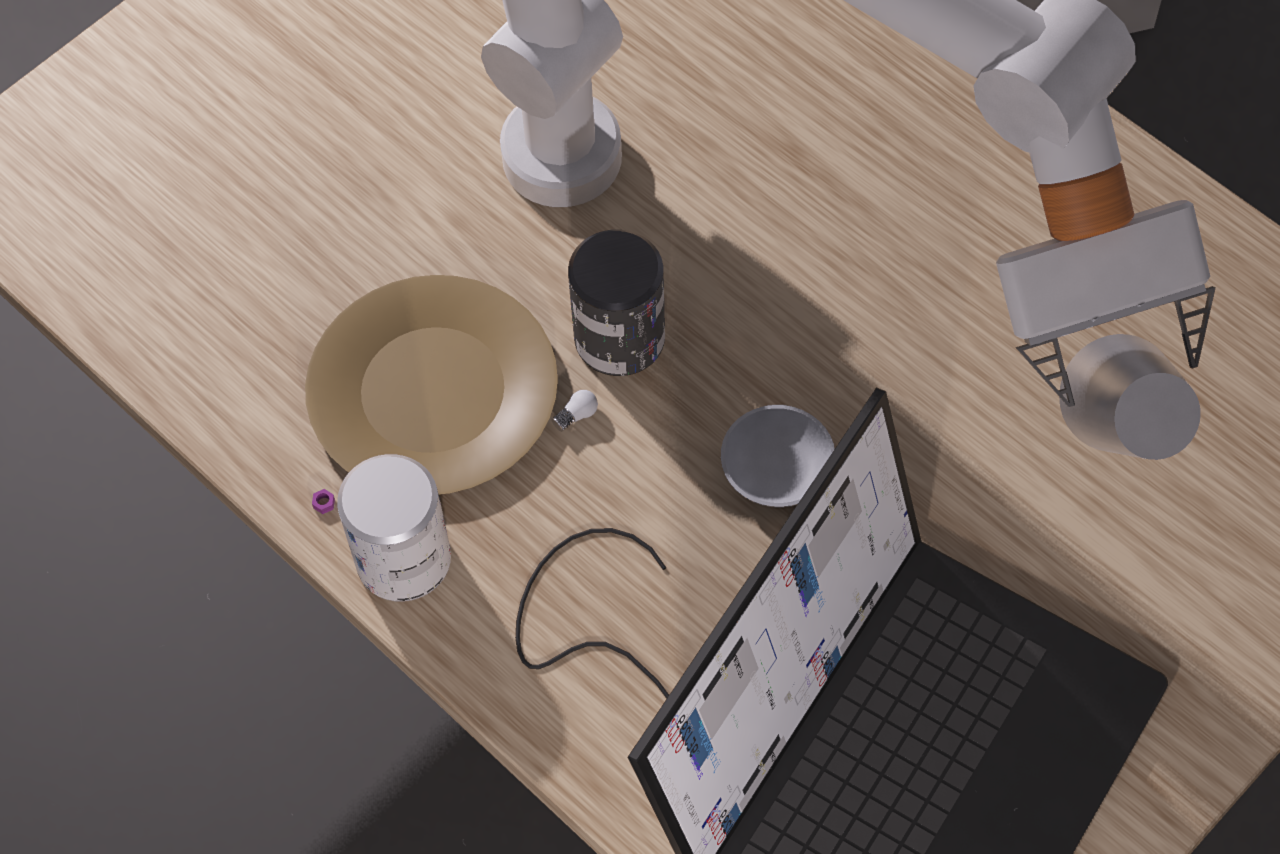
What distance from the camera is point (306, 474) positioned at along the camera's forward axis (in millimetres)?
1828

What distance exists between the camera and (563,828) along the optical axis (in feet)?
7.576

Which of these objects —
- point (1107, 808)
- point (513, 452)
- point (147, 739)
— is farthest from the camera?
point (147, 739)

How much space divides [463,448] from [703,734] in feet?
1.228

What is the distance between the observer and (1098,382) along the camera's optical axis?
1.628m

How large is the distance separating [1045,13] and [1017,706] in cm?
50.6

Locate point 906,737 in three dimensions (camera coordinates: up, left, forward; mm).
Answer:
(-228, -196, 1700)

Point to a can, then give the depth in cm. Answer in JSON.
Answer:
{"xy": [617, 302], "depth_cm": 176.8}

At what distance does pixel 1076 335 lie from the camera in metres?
1.872

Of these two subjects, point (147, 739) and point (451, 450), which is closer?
point (451, 450)

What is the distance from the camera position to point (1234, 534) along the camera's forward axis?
5.856ft

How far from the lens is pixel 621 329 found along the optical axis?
1.794 meters

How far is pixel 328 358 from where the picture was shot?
1862 millimetres

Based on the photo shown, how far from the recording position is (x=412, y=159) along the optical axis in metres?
1.968

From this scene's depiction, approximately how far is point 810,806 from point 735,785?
0.227 ft

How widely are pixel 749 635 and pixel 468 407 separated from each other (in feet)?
1.257

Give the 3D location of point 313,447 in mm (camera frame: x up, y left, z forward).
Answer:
(-16, 260, 1839)

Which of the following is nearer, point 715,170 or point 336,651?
point 715,170
